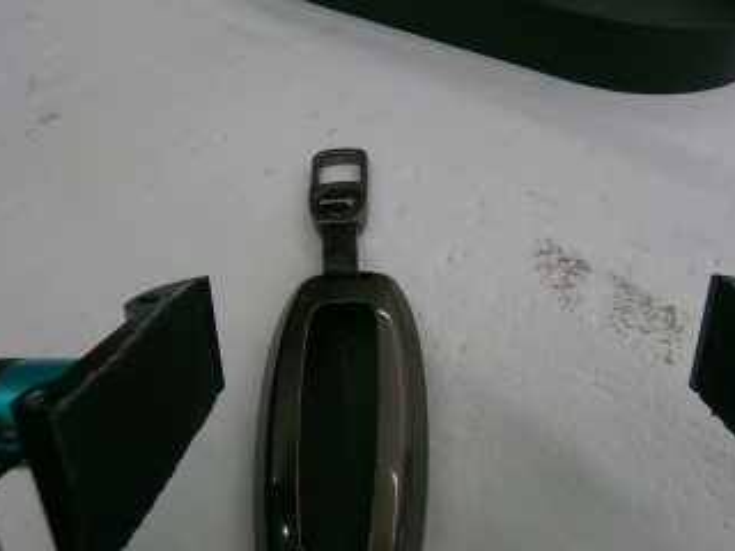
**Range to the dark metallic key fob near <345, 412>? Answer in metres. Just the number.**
0.123

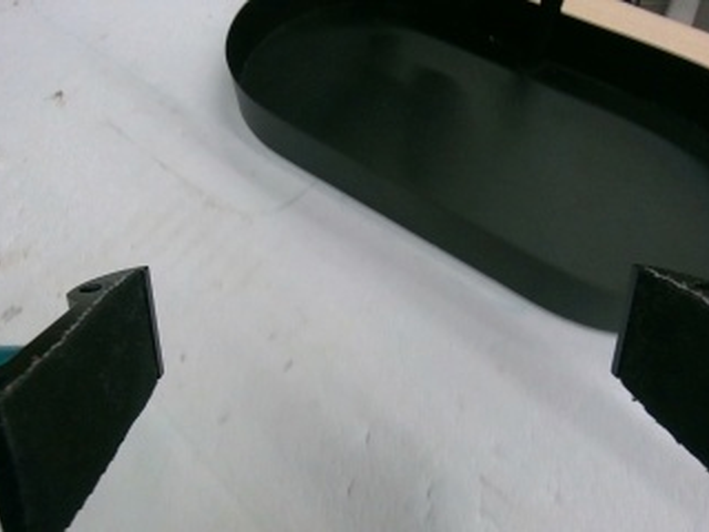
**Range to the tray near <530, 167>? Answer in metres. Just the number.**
0.249

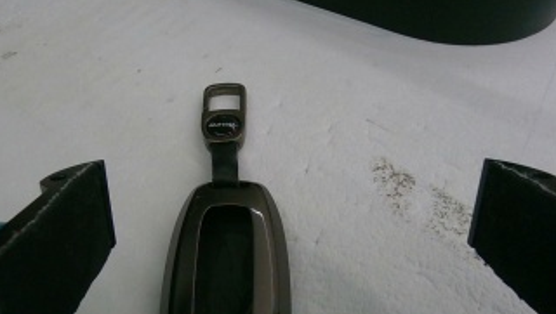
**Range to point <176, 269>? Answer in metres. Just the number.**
0.118

